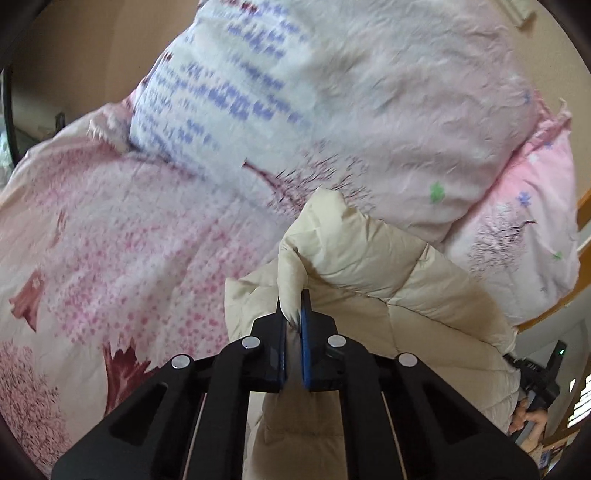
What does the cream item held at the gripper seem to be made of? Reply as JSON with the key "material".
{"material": "quilted, padded fabric"}
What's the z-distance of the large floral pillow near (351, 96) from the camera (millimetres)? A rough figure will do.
about 141 millimeters
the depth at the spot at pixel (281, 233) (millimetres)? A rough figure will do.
about 214 millimeters
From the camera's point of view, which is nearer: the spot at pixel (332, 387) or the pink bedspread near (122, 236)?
the spot at pixel (332, 387)
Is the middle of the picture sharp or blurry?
It is fairly sharp, with the stitching and folds clearly visible.
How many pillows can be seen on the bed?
Two pillows
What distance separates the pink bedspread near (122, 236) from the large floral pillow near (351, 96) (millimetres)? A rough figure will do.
about 204 millimeters
